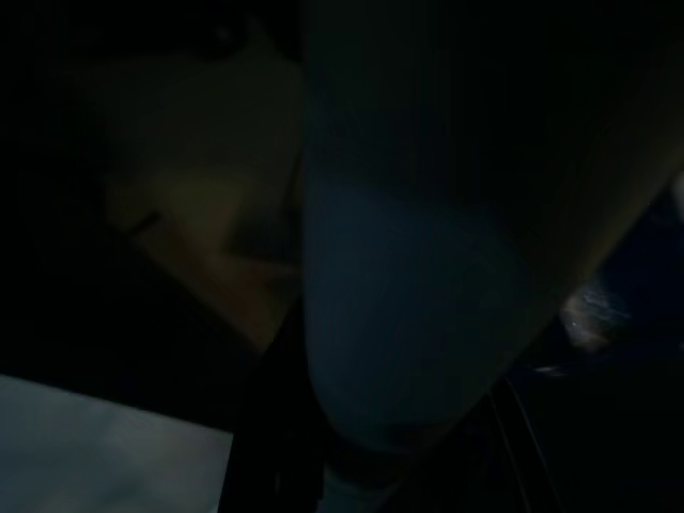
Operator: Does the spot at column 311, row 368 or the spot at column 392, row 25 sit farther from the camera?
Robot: spot at column 311, row 368
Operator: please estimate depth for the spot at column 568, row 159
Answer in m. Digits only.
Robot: 0.050
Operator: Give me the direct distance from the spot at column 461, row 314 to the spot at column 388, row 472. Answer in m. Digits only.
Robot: 0.034
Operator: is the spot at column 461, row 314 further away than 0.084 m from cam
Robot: no
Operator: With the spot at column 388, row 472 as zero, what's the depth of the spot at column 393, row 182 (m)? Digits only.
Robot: -0.022
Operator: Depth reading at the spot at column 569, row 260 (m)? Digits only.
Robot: 0.060
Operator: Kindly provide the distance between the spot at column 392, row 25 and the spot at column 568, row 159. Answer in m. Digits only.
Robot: 0.025
